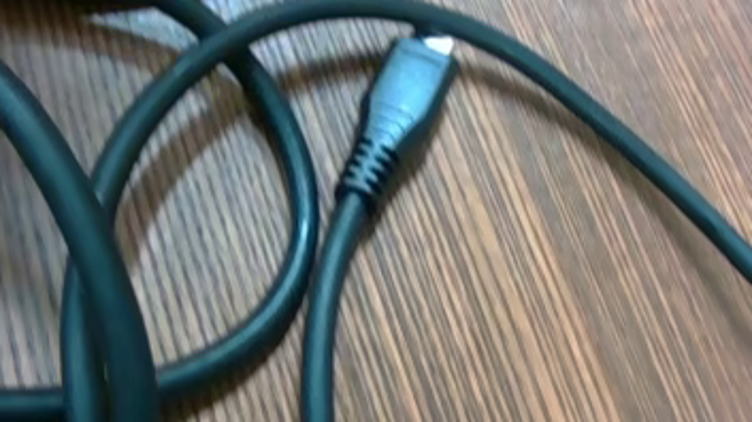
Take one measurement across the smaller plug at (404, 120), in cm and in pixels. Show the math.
Real span ≈ 1.5 cm
Endpoints: (362, 104), (431, 131)
Apparent span = sqrt((431 - 362)^2 + (131 - 104)^2) = 74 px
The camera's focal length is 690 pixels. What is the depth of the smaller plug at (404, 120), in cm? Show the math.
Distance = focal length * real span / apparent span = 690 * 1.5 / 74 = 14.0 cm
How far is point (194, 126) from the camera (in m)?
0.127
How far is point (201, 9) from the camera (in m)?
0.128
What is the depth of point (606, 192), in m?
0.157
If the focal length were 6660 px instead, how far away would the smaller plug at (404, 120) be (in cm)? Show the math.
Distance = focal length * real span / apparent span = 6660 * 1.5 / 74 = 135.0 cm
